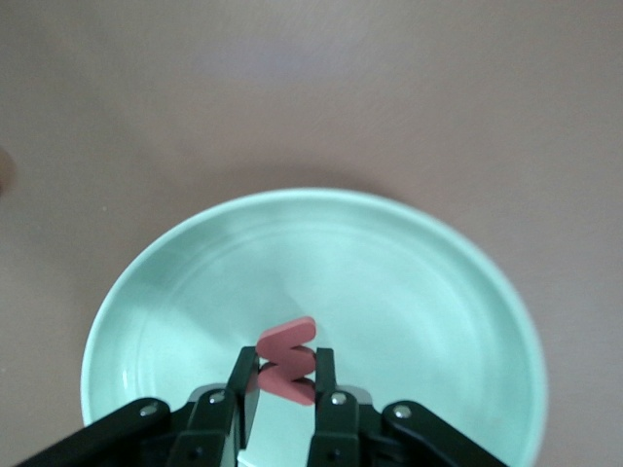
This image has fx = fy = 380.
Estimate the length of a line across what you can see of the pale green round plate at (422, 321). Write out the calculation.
Actual size ≈ 17.4 cm
Opposite edges: (107, 296), (536, 338)
Size in pixels = √((536 − 107)² + (338 − 296)²) = 431 px
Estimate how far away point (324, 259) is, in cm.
16.7
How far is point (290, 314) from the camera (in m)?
0.174
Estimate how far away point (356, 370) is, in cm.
18.0
